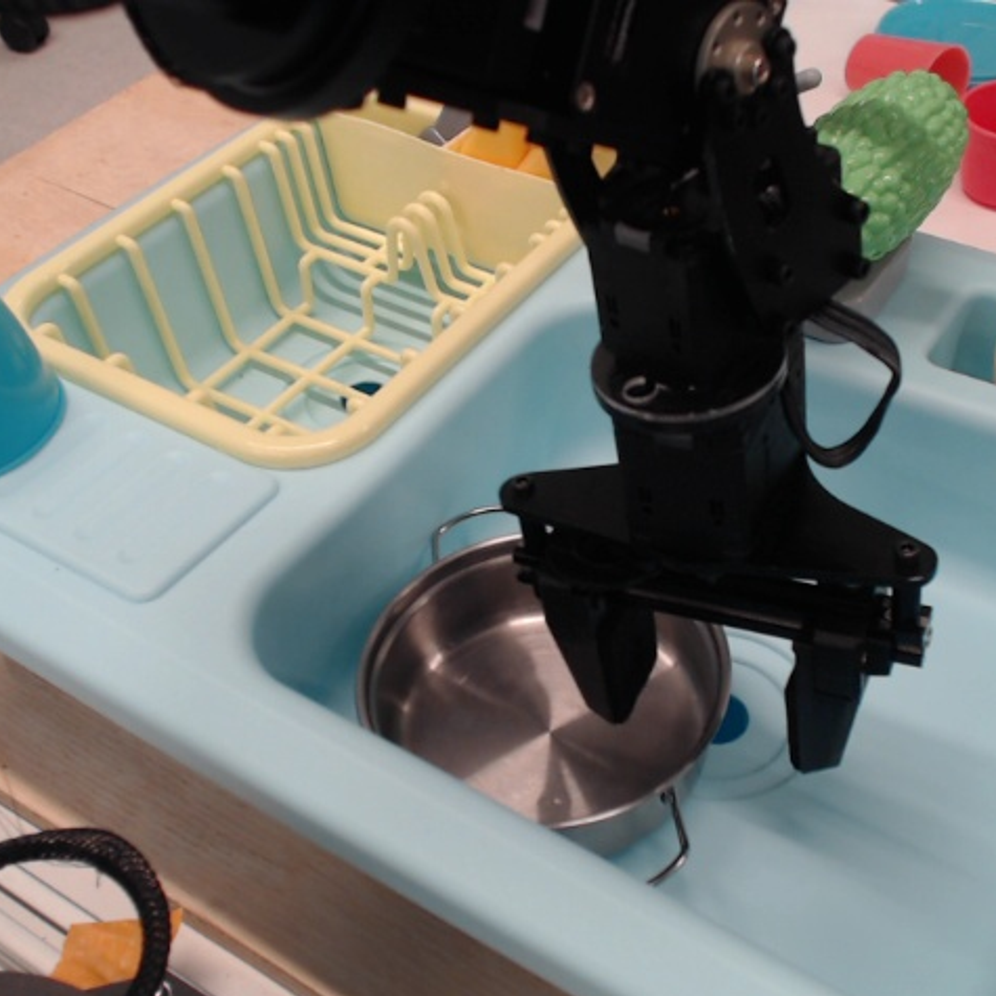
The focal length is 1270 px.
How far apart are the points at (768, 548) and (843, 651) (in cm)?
2.7
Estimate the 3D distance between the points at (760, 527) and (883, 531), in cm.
2.7
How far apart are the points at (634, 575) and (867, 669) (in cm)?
5.8
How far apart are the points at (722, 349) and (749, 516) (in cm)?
4.3
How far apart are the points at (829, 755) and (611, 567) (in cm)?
6.8
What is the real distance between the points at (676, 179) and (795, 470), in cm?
8.2
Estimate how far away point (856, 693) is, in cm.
28.4
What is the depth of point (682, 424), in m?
0.244
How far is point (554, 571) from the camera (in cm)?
30.2
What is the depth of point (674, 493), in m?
0.269
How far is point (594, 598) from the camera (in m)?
0.302
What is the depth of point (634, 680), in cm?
33.8
